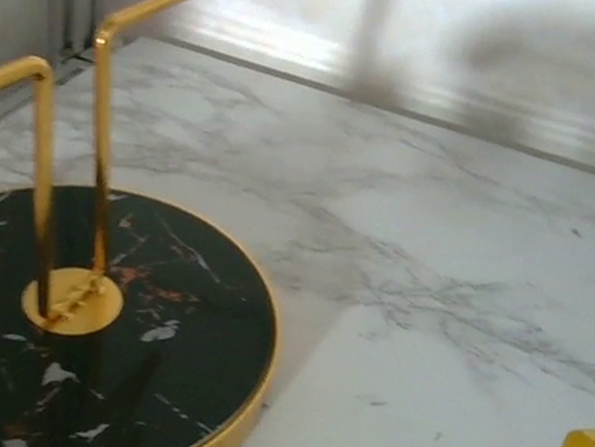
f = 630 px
Depth estimate for the round black-and-gold dish at [57, 330], please. Answer in centimetres.
21.0

Distance of pixel [29, 298] from the lens in centimetres?
21.8

How much farther away does pixel [47, 10] sit than pixel [105, 306] in centimetres?
24.5

what is distance of pixel [172, 401] to the camera
Answer in centimetres.
19.8

